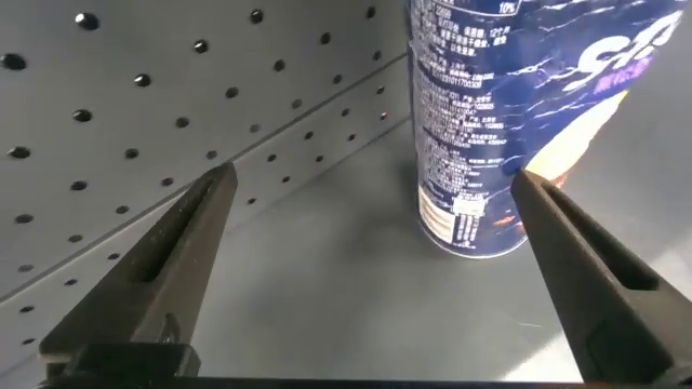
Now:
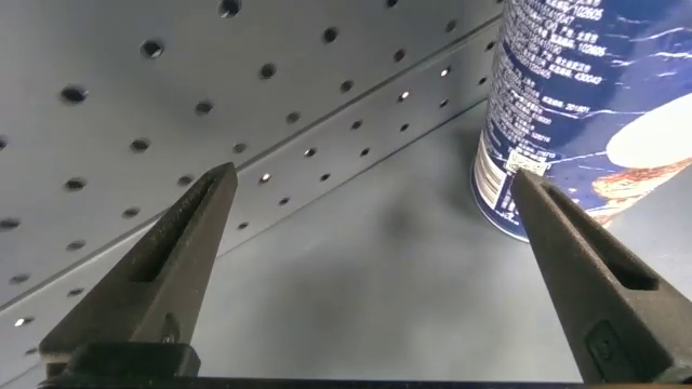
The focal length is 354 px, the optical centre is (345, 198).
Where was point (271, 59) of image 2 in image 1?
[235, 84]
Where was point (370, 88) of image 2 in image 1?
[316, 105]
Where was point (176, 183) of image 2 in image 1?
[159, 183]
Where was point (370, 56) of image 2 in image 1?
[313, 80]
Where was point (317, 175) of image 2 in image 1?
[278, 178]
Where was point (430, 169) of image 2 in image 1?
[374, 170]
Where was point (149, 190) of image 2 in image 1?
[138, 190]
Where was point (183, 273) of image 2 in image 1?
on the gripper
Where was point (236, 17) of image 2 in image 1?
[207, 54]
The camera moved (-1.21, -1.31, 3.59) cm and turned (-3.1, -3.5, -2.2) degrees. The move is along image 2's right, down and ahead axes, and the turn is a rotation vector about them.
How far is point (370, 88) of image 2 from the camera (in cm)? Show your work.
Same point in image 1: (316, 105)
Lens distortion: small
Corrected for the turn = (316, 105) rotated by (3.1, 3.5, 2.2) degrees = (341, 84)
Disparity in x = 341 − 370 = -29 px
Pixels from centre = 341 − 345 = -4 px
Depth = (focal length × move right − pixels from centre × move ahead) ÷ disparity = (354 × (-1.21) − (-4) × 3.59) ÷ (-29) = (-428.34 − (-14.36)) ÷ (-29) = -413.98 ÷ (-29) = 14.3 cm
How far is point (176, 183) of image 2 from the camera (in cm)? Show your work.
Same point in image 1: (159, 183)
Lens distortion: small
Corrected for the turn = (159, 183) rotated by (3.1, 3.5, 2.2) degrees = (186, 158)
Disparity in y = 158 − 183 = -25 px
Pixels from centre = 158 − 198 = -40 px
Depth = (focal length × move down − pixels from centre × move ahead) ÷ disparity = (354 × (-1.31) − (-40) × 3.59) ÷ (-25) = (-463.74 − (-143.6)) ÷ (-25) = -320.14 ÷ (-25) = 12.8 cm
